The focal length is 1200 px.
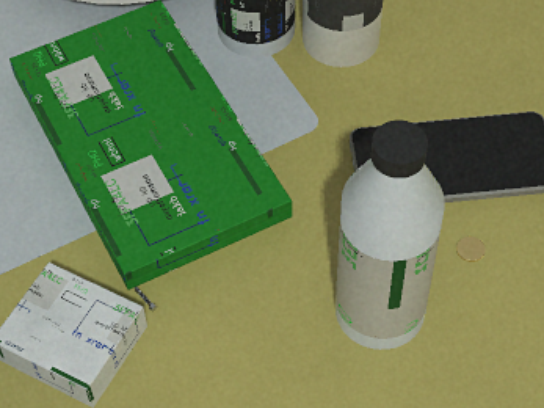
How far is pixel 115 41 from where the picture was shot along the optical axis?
91.3 cm

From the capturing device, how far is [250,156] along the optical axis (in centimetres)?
84.9

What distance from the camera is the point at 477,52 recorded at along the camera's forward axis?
929mm

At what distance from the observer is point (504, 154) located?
86.3 cm

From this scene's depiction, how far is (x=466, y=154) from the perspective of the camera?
864 millimetres

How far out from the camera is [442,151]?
0.866 m

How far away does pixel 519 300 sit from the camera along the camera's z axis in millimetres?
805
